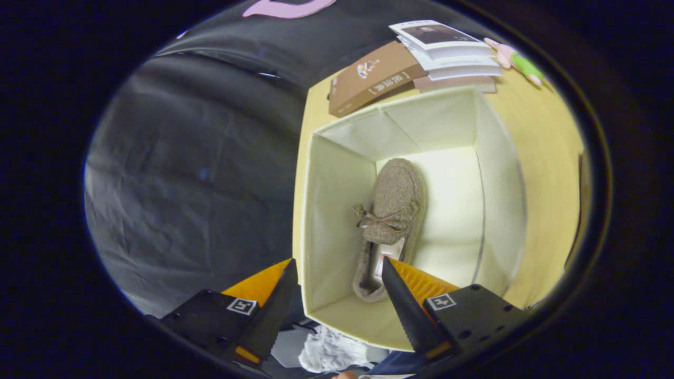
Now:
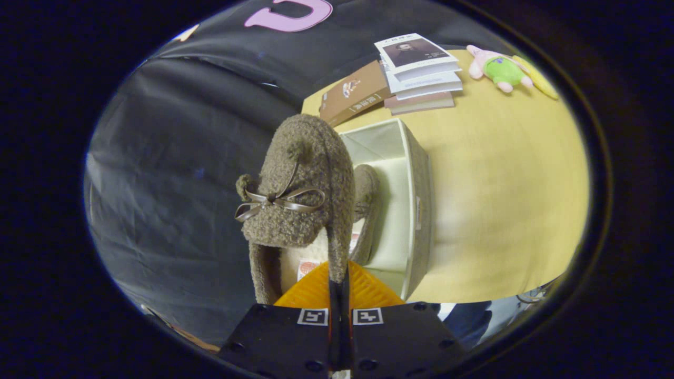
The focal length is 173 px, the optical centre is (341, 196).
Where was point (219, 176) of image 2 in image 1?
[211, 177]
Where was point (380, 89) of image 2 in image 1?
[408, 67]
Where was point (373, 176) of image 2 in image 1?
[414, 176]
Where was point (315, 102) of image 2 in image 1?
[322, 90]
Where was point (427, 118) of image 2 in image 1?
hidden
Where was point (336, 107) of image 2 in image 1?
[351, 89]
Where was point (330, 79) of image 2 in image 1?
[338, 67]
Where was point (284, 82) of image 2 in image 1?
[285, 72]
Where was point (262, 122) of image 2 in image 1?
[261, 115]
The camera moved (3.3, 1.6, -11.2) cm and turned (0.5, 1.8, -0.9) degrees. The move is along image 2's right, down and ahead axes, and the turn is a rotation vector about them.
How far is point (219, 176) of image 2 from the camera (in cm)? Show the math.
Same point in image 1: (211, 177)
Lens distortion: too large to triangulate
Depth by eye ≈ 57.6 cm
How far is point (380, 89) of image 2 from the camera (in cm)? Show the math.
Same point in image 1: (408, 67)
Lens distortion: too large to triangulate
Depth by eye ≈ 33.9 cm
